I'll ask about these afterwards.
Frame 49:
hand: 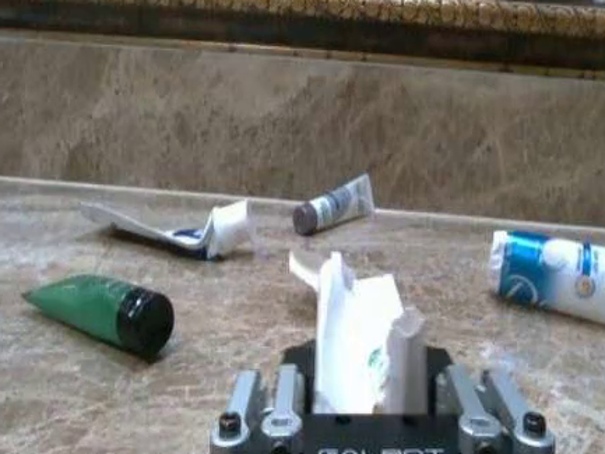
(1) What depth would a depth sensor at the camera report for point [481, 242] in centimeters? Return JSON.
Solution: {"value_cm": 43.2}
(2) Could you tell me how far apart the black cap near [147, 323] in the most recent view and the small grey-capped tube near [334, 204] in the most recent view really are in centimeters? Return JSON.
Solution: {"value_cm": 24.2}
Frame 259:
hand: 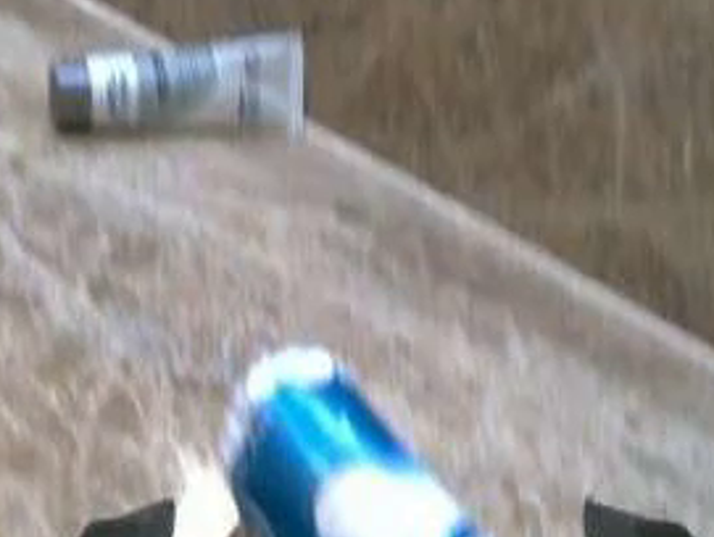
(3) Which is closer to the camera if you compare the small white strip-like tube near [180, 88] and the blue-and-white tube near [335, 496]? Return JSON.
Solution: {"value": "blue-and-white tube"}
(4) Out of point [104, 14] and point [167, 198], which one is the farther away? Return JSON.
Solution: {"value": "point [104, 14]"}
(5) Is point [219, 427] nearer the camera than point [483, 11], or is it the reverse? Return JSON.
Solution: {"value": "point [219, 427]"}
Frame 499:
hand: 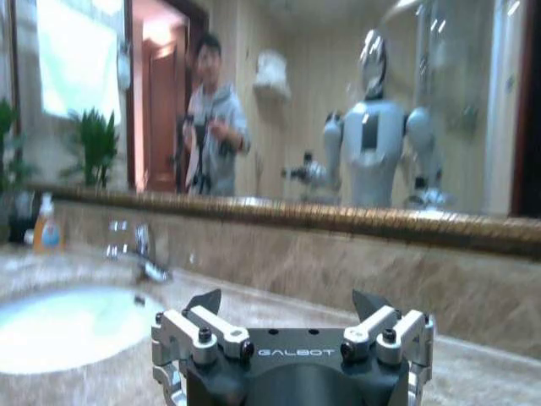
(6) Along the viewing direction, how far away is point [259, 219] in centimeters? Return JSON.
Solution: {"value_cm": 68.4}
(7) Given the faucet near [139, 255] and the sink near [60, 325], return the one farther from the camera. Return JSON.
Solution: {"value": "faucet"}
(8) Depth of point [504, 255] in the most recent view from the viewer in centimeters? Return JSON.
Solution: {"value_cm": 46.5}
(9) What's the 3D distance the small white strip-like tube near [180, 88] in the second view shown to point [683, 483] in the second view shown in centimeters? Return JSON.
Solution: {"value_cm": 23.0}
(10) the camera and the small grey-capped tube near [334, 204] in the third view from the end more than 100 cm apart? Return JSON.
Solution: {"value": false}
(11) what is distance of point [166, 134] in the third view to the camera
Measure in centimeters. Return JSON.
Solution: {"value_cm": 239.0}
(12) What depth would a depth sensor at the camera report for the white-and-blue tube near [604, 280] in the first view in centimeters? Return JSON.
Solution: {"value_cm": 27.6}
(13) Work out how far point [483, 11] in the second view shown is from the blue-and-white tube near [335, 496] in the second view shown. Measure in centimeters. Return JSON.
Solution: {"value_cm": 21.0}
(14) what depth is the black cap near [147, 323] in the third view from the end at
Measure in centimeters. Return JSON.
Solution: {"value_cm": 23.7}
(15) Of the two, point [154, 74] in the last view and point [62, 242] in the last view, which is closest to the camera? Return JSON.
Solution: {"value": "point [62, 242] in the last view"}
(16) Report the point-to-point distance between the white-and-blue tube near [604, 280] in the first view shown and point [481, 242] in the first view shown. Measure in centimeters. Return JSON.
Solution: {"value_cm": 15.7}
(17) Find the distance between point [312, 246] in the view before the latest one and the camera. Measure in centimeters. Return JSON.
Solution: {"value_cm": 33.9}
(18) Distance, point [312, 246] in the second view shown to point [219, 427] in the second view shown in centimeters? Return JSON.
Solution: {"value_cm": 9.6}
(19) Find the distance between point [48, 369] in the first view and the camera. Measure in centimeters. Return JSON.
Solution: {"value_cm": 23.4}
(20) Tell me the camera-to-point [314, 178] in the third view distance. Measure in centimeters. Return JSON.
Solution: {"value_cm": 128.8}
